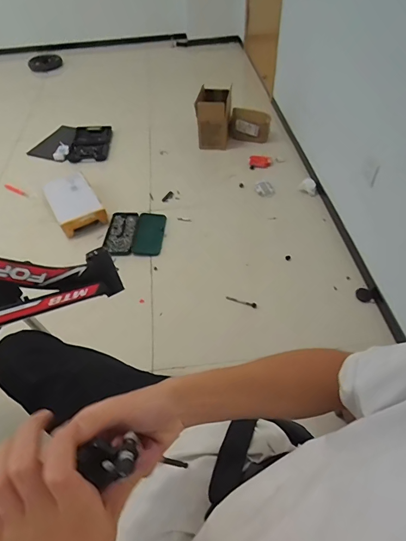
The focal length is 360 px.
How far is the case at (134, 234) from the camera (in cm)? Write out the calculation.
Opposite edges: (105, 235), (164, 235)
True size ~ 25.0 cm
Apparent size = 164 - 105 = 59 px
Depth = focal length * true size / apparent size = 360 * 25.0 / 59 = 152.5 cm
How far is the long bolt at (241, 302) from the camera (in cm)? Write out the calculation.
Opposite edges: (225, 296), (257, 307)
True size ~ 12.0 cm
Apparent size = sqrt((257 - 225)**2 + (307 - 296)**2) = 34 px
Depth = focal length * true size / apparent size = 360 * 12.0 / 34 = 127.1 cm
